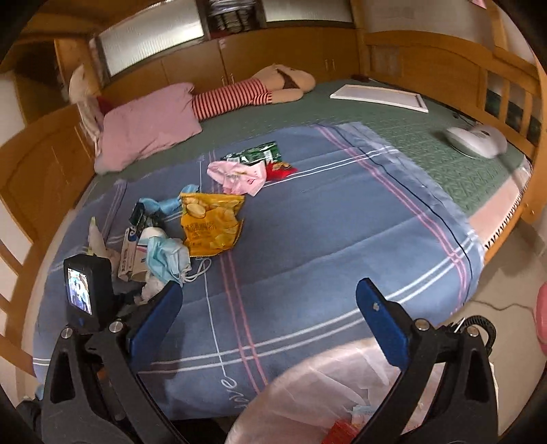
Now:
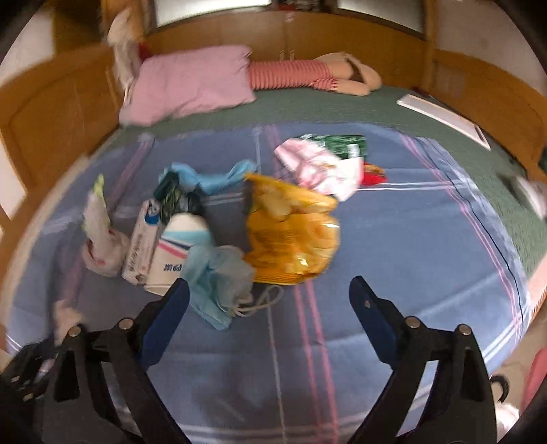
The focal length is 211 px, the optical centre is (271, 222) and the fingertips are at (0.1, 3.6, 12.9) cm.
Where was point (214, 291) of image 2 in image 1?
[165, 263]
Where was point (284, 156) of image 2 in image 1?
[213, 175]
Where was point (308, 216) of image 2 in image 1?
[215, 210]
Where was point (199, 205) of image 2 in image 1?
[160, 221]
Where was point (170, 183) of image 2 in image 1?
[139, 210]
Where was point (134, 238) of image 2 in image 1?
[123, 252]
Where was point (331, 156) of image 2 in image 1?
[242, 166]
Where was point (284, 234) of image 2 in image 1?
[206, 225]
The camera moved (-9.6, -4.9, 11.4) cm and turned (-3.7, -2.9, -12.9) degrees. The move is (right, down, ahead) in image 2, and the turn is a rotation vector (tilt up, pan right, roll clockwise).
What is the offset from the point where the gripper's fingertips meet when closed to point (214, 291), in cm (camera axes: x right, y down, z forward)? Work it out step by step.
Match in image 1: (165, 263)
Lens distortion: noticeable, but triangulation still works here
Without the rotation = (165, 263) rotated by (3.7, 2.9, 12.9) degrees = (174, 226)
Parallax in y = 226 − 291 = -65 px
Pixels from centre = 226 − 222 = 4 px
Depth = (focal length × move down − pixels from centre × move ahead) ÷ parallax = (211 × (-4.9) − 4 × 11.4) ÷ (-65) = (-1033.9 − 45.6) ÷ (-65) = -1079.5 ÷ (-65) = 16.6 cm
Right of the camera ≈ -4.7 cm
Down from the camera ≈ 5.8 cm
Offset = (right, down, depth) − fingertips = (-4.7, 5.8, 16.6) − (0.1, 3.6, 12.9) = (-4.8, 2.2, 3.7) cm
Between the fingers? no
